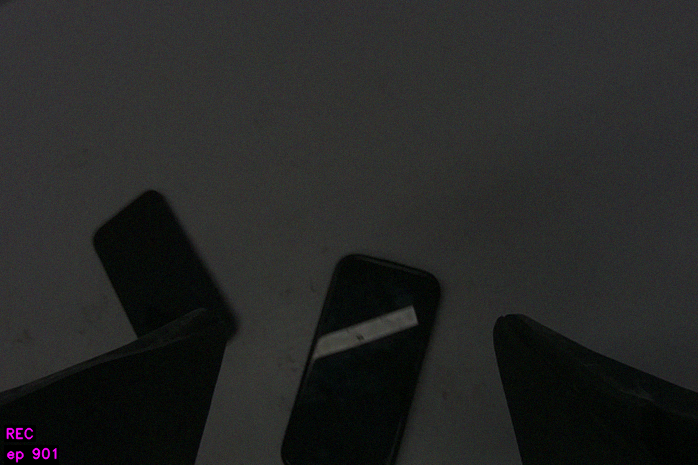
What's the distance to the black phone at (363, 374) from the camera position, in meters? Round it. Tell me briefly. In camera coordinates, the black phone at (363, 374) has a depth of 0.31 m.
